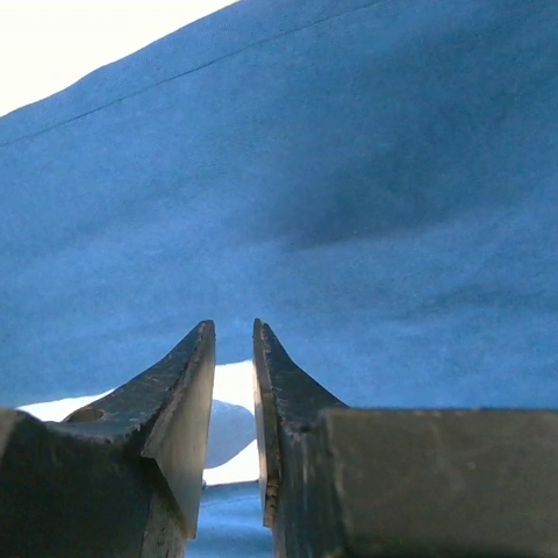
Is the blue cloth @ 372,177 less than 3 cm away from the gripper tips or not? No.
